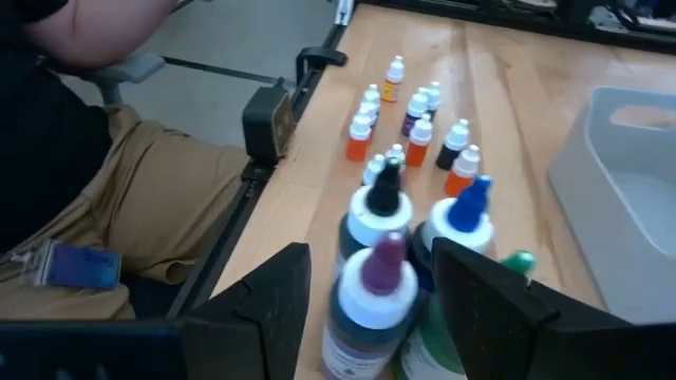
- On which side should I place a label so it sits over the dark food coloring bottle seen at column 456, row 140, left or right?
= right
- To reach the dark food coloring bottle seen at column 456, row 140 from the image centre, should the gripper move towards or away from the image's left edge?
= away from
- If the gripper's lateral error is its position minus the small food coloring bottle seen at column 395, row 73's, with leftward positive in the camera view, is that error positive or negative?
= positive
